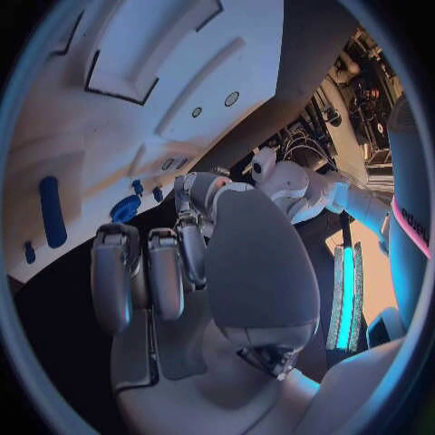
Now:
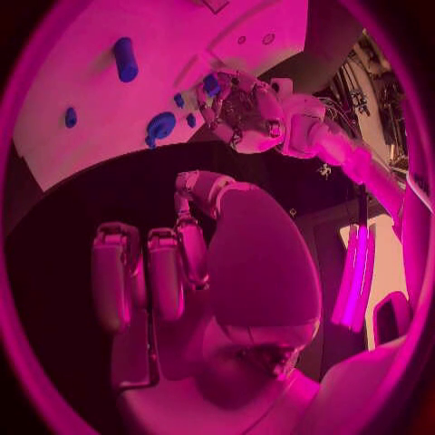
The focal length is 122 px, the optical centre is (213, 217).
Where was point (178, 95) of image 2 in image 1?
[136, 181]
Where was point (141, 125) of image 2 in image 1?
[104, 214]
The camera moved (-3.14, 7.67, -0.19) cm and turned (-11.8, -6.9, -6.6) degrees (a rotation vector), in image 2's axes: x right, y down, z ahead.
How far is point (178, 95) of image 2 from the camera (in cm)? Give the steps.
In image 1: (136, 181)
Lens distortion: too large to triangulate
Depth by eye ~ 16.3 cm
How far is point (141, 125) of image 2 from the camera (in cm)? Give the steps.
In image 1: (104, 214)
Lens distortion: too large to triangulate
Depth by eye ~ 17.8 cm
